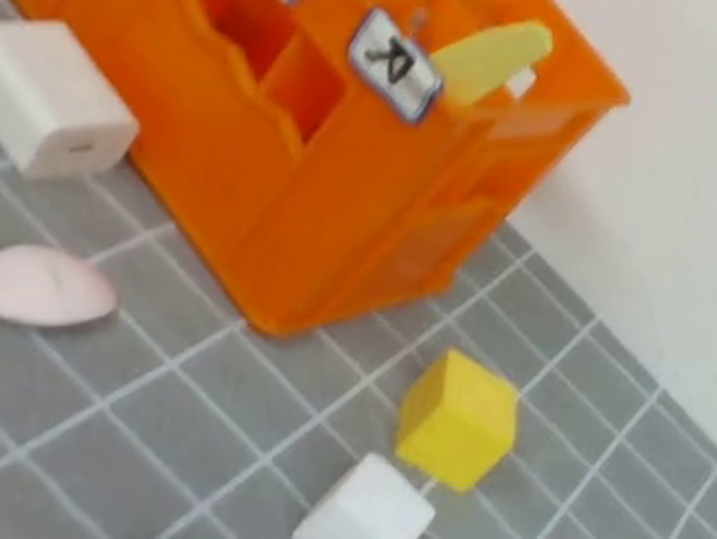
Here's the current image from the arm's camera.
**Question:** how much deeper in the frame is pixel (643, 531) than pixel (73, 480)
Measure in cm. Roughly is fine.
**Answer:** 17

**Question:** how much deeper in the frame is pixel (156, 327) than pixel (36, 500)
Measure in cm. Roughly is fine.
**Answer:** 8

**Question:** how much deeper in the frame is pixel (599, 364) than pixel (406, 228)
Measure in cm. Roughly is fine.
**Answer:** 16

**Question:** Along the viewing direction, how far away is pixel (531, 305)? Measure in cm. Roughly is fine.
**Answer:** 66

